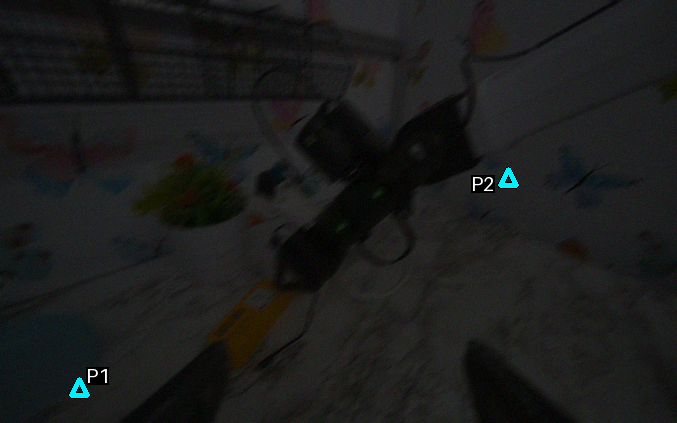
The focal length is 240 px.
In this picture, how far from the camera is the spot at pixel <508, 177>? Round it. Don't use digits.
sixty-two centimetres

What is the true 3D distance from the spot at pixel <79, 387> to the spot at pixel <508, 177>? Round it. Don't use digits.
eighty-six centimetres

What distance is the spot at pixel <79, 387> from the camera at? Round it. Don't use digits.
twenty-six centimetres

